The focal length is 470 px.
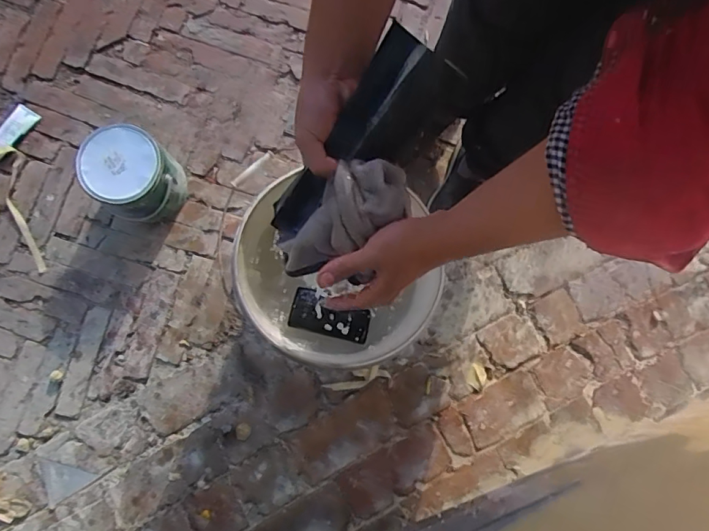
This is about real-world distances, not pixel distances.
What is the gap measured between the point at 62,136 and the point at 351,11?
0.856 m

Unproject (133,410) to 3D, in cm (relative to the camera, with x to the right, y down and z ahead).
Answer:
(-44.0, 29.0, 94.4)

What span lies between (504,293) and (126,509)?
2.880ft

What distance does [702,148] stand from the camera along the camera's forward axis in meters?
0.277

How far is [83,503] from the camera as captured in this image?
0.885m

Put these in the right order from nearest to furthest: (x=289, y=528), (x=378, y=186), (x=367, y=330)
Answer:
(x=378, y=186)
(x=367, y=330)
(x=289, y=528)

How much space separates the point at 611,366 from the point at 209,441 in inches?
34.23

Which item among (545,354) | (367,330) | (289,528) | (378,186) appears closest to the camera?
(378,186)

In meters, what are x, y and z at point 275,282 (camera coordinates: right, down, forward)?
(-0.128, 0.028, 0.770)

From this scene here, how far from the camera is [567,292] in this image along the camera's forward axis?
41.55 inches

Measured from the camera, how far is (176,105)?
1044 millimetres

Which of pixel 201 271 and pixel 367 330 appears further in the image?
pixel 201 271

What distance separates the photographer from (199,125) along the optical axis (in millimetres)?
1050

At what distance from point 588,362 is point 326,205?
0.824 metres

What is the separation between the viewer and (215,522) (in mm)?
921

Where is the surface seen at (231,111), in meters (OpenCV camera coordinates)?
(-0.274, -0.344, 1.053)

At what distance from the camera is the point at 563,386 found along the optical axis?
3.392 ft

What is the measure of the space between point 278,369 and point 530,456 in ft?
1.849

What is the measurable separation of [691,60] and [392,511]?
3.079 feet

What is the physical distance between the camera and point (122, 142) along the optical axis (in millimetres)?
874

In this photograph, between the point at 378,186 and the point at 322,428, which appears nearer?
the point at 378,186

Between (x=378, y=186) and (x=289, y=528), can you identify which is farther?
(x=289, y=528)

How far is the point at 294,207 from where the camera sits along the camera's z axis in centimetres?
51.5
